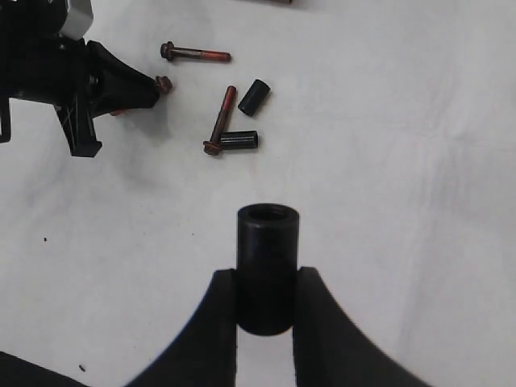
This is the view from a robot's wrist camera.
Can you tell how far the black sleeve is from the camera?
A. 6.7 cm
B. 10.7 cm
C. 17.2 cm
B
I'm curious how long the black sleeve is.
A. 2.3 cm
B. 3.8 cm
B
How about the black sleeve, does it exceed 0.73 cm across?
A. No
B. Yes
B
